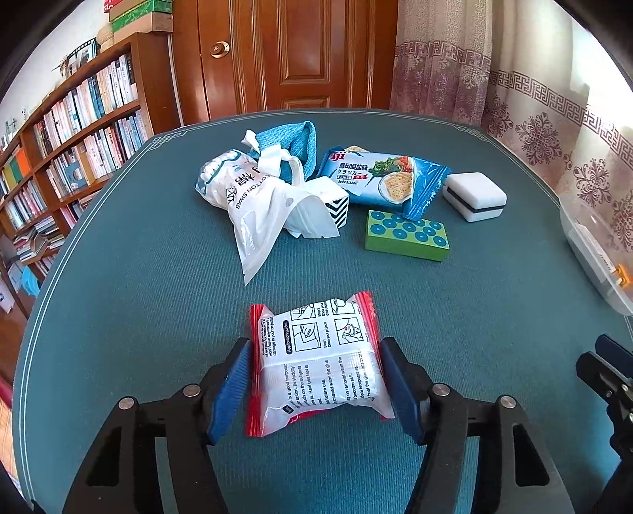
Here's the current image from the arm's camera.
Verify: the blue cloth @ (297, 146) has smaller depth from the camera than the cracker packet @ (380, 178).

Yep

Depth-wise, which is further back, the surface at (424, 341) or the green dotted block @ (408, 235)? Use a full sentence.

Of the surface at (424, 341) and the green dotted block @ (408, 235), the one sitting further away is the green dotted block @ (408, 235).

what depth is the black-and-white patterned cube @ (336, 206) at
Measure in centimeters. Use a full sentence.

Looking through the camera, the black-and-white patterned cube @ (336, 206) is about 16.2 centimeters away.

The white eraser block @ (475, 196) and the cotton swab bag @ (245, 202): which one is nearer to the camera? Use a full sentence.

Measured from the camera, the closer of the white eraser block @ (475, 196) and the cotton swab bag @ (245, 202) is the cotton swab bag.

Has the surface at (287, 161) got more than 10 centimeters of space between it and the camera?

Yep

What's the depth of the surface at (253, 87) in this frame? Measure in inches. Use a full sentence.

The surface at (253, 87) lies at roughly 26.7 inches from the camera.

